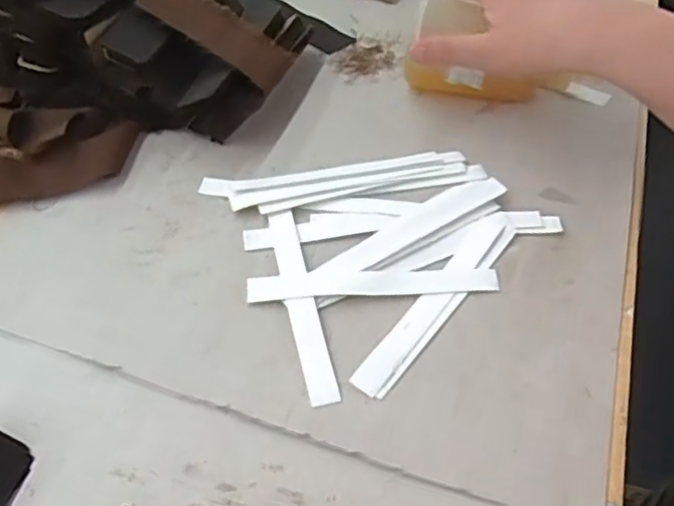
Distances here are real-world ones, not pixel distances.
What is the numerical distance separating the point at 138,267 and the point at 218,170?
0.093 m

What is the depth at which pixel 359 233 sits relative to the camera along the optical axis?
0.391 metres

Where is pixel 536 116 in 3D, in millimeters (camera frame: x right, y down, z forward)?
(146, -99, 470)

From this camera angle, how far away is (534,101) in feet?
1.562

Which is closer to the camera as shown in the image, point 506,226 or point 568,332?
point 568,332

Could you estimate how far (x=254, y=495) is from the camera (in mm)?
287

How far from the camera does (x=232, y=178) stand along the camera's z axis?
1.376 feet

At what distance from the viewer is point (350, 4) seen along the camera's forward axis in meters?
0.576

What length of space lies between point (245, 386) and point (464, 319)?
12.2 cm

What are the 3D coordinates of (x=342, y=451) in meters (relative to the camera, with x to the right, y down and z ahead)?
(0.003, 0.092, 0.299)

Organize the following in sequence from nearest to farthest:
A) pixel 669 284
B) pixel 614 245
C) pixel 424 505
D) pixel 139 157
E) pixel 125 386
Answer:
pixel 424 505, pixel 125 386, pixel 614 245, pixel 139 157, pixel 669 284

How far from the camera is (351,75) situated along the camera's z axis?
50.1 centimetres

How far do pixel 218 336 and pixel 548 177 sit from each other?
23.8 cm

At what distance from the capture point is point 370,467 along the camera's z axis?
29.4 cm

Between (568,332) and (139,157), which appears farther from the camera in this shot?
(139,157)

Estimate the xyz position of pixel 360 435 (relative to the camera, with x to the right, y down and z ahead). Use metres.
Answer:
(0.011, 0.086, 0.304)

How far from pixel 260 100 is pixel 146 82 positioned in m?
0.075

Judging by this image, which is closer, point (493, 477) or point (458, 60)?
point (493, 477)

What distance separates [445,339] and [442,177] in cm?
12.8

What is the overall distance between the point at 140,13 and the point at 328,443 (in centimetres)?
31.2

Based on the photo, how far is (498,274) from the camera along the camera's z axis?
368 mm

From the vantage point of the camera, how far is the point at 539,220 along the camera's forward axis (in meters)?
0.395

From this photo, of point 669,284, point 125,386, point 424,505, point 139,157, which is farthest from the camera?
point 669,284
